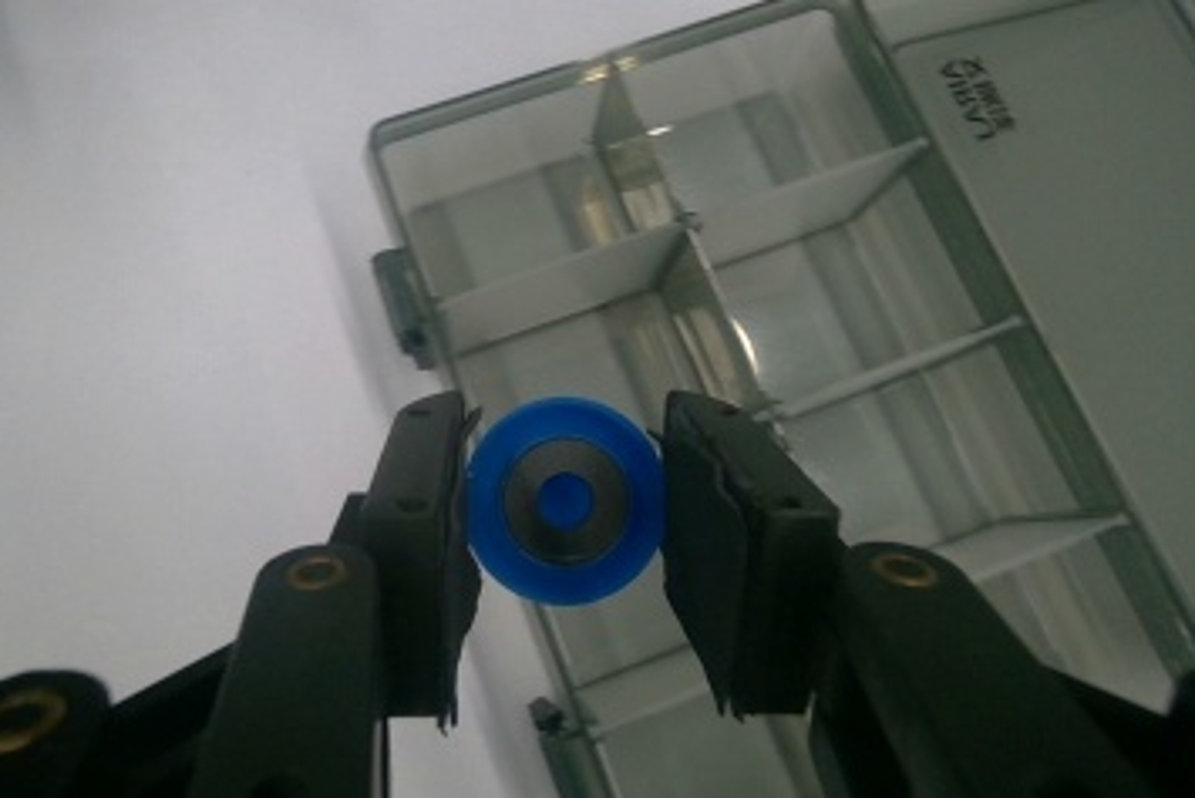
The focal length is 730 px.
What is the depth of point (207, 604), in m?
0.192
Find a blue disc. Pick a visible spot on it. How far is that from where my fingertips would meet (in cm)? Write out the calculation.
Where the fingertips would meet: at (557, 460), depth ≈ 11.2 cm
Blue disc: at (563, 469), depth ≈ 9.4 cm
Ahead = object depth - fingertip depth = 9.4 - 11.2 = -1.8 cm
Right of the fingertips ≈ -0.1 cm
Down from the fingertips ≈ 0.0 cm
Straight-line distance = √(ahead² + right² + down²) = √((-1.8)² + (-0.1)² + 0.0²) = 1.8 cm
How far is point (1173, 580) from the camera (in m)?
0.154
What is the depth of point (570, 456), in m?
0.094
